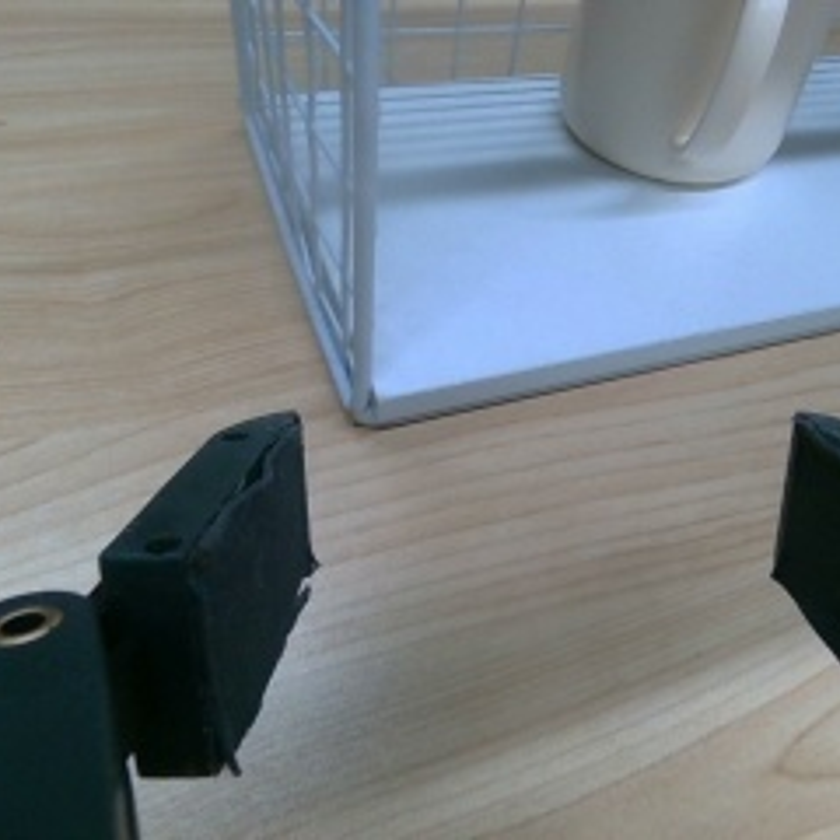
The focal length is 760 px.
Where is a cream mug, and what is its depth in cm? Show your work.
Position in the image: (680, 85)
Endpoints: (565, 92), (799, 92)
Span in the image = 799 - 565 = 234 px
Real span ≈ 7.7 cm
Depth = focal length × real span / span in the image = 760 × 7.7 / 234 = 25.0 cm
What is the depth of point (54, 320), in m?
0.21
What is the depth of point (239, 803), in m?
0.14
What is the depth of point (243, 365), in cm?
21.4
